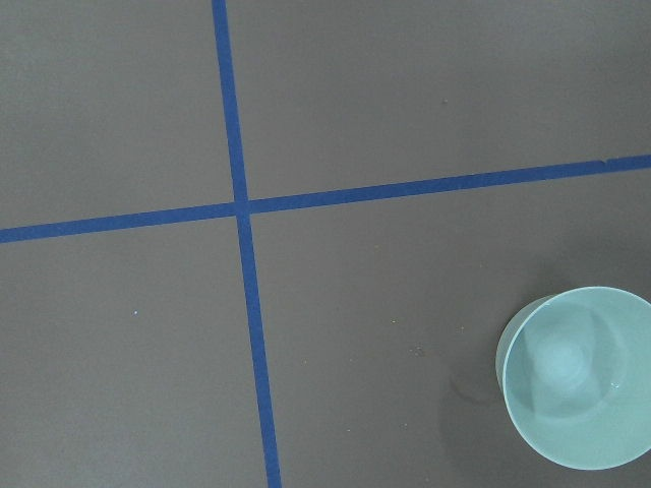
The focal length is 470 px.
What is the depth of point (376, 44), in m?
0.346
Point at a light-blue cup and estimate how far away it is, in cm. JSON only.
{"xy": [573, 363], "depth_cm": 35.0}
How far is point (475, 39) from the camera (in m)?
0.347
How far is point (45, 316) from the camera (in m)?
0.351
